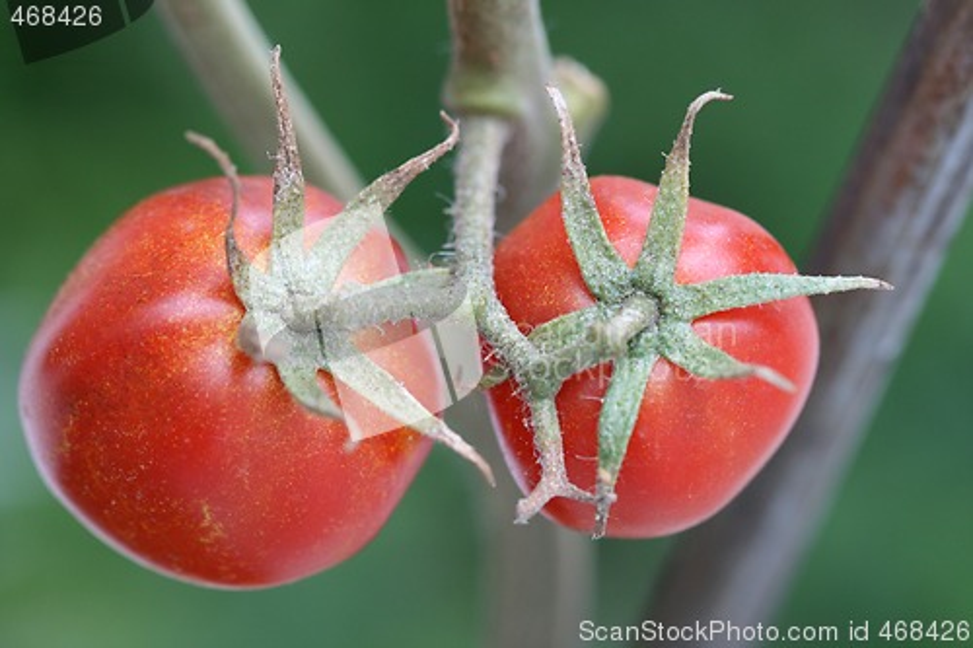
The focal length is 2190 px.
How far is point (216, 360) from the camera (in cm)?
19.5
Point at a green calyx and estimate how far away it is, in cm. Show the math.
Pixel: (645, 306)
Edges: (594, 532), (707, 92)
Apparent size = √((707 − 594)² + (532 − 92)²) = 454 px
True size ≈ 4.0 cm
Distance = focal length × true size ÷ apparent size = 2190 × 4.0 ÷ 454 = 19.3 cm
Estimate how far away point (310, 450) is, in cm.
19.6
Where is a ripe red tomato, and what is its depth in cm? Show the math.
Pixel: (203, 403)
Edges: (90, 252), (320, 567)
Apparent size = √((320 − 90)² + (567 − 252)²) = 390 px
True size ≈ 3.6 cm
Distance = focal length × true size ÷ apparent size = 2190 × 3.6 ÷ 390 = 20.2 cm
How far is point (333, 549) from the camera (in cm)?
20.8
